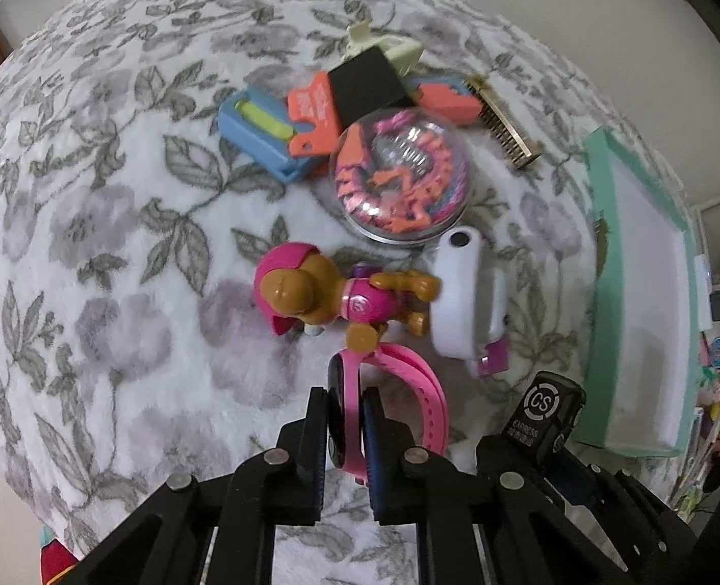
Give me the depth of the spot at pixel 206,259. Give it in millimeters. 145 millimeters
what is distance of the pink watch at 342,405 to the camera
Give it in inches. 4.2 inches
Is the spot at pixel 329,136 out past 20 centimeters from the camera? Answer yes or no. no
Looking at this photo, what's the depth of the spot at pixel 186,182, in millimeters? 150 millimeters
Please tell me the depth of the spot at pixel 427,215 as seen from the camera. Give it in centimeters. 13.7 centimeters
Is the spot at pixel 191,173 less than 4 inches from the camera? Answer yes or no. no
